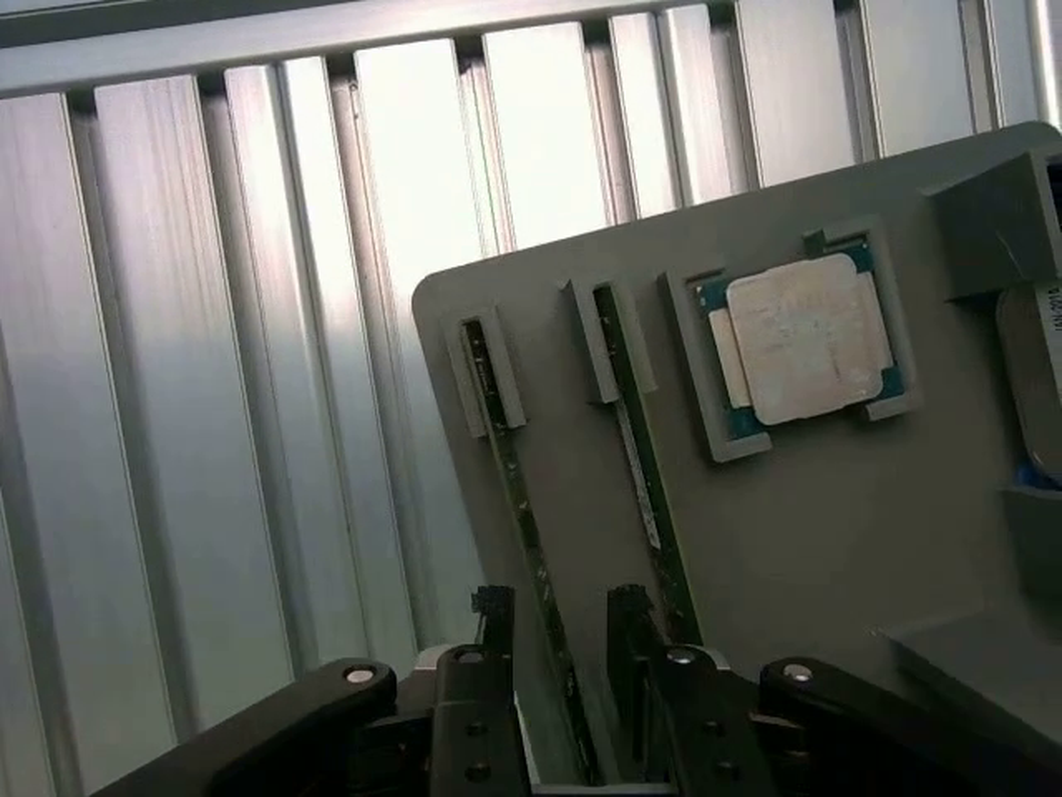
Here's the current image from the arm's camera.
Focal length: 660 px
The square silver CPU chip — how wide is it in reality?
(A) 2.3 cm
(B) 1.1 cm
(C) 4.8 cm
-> (C) 4.8 cm
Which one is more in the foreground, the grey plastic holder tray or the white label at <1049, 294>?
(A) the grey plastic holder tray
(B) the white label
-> (B) the white label
